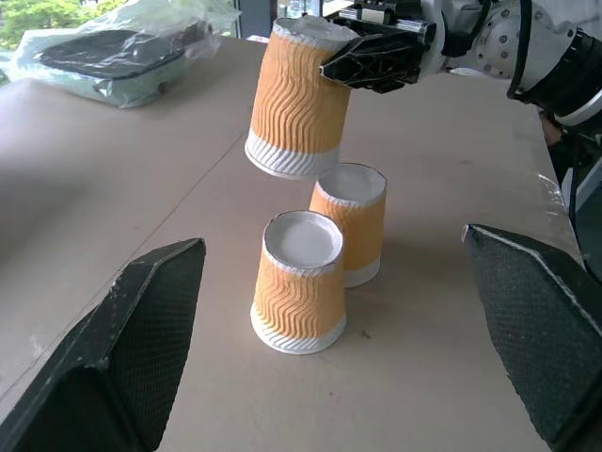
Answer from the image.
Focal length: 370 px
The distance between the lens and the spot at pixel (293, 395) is 0.243 meters.
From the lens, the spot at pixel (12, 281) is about 0.295 meters away.
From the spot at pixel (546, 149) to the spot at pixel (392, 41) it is 0.368 meters.
